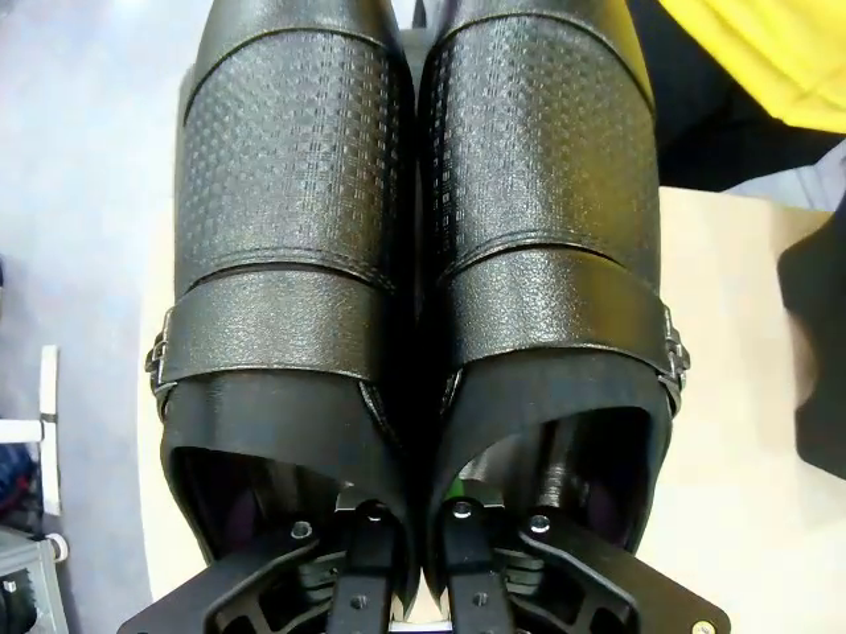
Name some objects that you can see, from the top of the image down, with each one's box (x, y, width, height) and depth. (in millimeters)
- black object: [627, 0, 216, 192], 513 mm
- black object: [779, 198, 67, 280], 271 mm
- white metal frame: [0, 345, 61, 170], 1099 mm

